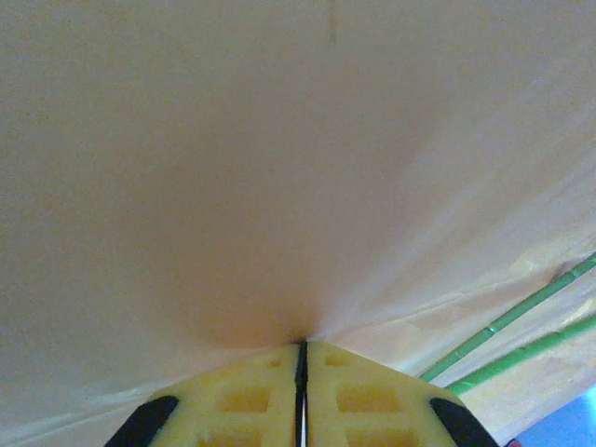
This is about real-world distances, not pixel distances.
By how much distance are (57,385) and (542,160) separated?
111mm

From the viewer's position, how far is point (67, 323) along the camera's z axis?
2.26 inches

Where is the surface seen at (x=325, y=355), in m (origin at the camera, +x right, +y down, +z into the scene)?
(0.006, 0.029, 0.080)

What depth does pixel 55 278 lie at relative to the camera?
5.1 centimetres

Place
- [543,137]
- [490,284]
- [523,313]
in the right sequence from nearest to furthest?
[543,137] < [490,284] < [523,313]

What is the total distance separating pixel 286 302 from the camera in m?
0.078

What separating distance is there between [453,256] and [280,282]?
0.050 metres

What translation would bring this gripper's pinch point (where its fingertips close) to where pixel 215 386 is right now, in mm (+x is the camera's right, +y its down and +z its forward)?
(-17, 1, -27)

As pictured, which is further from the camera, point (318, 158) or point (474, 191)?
point (474, 191)

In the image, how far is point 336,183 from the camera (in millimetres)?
62

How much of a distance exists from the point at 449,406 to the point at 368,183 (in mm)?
40

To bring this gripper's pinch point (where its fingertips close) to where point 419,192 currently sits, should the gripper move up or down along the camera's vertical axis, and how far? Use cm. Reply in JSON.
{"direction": "up", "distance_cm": 3.6}

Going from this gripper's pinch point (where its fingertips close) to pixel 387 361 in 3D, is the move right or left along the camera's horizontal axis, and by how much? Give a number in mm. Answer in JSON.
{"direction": "right", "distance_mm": 31}

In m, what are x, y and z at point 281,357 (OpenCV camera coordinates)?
(-0.004, 0.029, 0.080)

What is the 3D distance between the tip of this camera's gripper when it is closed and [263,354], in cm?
1.7

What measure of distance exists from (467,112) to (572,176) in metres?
0.054

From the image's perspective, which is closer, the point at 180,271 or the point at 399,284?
the point at 180,271

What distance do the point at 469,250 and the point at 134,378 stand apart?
0.285ft

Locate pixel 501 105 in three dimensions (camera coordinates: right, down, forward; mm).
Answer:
(37, -21, 65)

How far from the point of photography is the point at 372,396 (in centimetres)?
6.9

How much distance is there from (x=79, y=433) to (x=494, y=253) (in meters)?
0.114

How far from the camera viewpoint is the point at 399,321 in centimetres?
11.0

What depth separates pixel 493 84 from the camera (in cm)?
6.1

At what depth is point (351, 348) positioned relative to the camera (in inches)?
4.27

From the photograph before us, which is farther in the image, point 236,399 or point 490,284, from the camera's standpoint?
point 490,284

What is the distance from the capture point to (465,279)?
11.0cm

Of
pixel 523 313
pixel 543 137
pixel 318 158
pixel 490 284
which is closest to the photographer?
pixel 318 158
